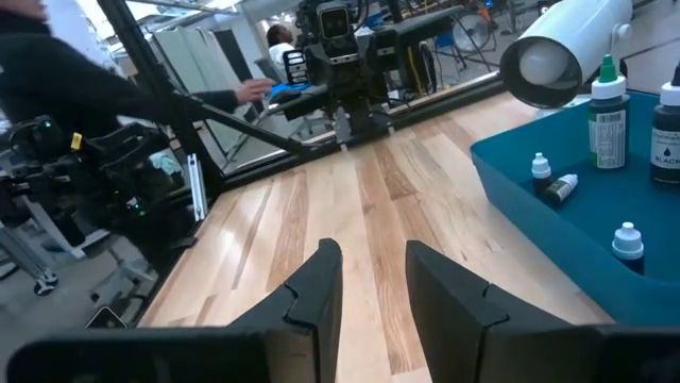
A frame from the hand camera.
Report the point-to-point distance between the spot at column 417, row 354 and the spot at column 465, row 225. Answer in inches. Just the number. 6.7
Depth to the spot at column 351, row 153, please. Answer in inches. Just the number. 28.4
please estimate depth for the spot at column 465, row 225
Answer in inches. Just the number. 15.4
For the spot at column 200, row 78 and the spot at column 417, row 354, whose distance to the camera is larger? spot at column 200, row 78
